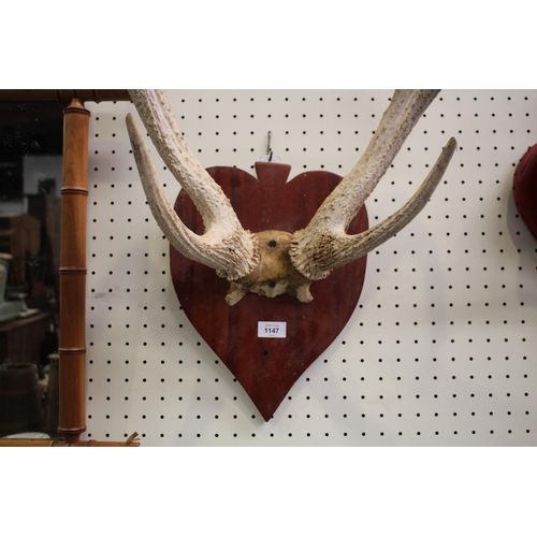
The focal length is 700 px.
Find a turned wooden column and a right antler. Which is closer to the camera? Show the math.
Turned wooden column: at (74, 272), depth ~ 94.9 cm
Right antler: at (360, 186), depth ~ 83.9 cm
Depths: 83.9 < 94.9
Closer to the camera: right antler
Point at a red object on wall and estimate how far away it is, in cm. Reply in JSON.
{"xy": [243, 317], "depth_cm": 95.0}
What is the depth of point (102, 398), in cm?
98.4
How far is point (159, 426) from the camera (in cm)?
97.6
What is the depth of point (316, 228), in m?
0.863
